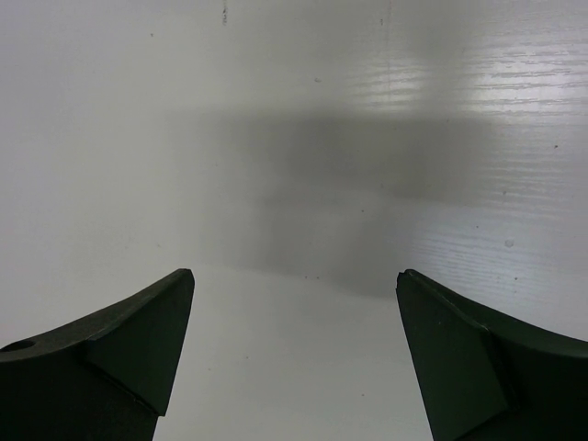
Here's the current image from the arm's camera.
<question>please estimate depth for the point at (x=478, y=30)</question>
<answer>Roughly 5.8 in.</answer>
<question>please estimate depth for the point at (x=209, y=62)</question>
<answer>Roughly 7.5 in.</answer>
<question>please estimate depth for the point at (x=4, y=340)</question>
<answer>Roughly 14.5 in.</answer>
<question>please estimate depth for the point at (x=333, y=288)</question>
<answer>Roughly 8.6 in.</answer>
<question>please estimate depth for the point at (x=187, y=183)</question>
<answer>Roughly 8.8 in.</answer>
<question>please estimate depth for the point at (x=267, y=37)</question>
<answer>Roughly 6.9 in.</answer>
